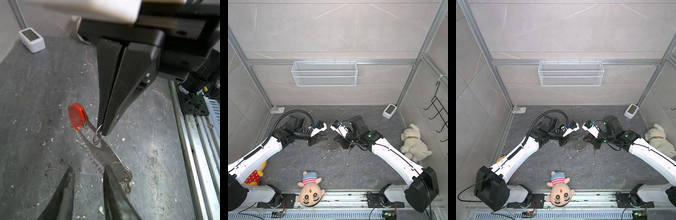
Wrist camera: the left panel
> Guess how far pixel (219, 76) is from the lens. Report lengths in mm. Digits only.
368
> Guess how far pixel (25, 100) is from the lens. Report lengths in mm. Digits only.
388
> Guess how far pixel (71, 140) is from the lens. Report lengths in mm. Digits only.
342
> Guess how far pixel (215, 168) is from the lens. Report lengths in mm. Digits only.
353
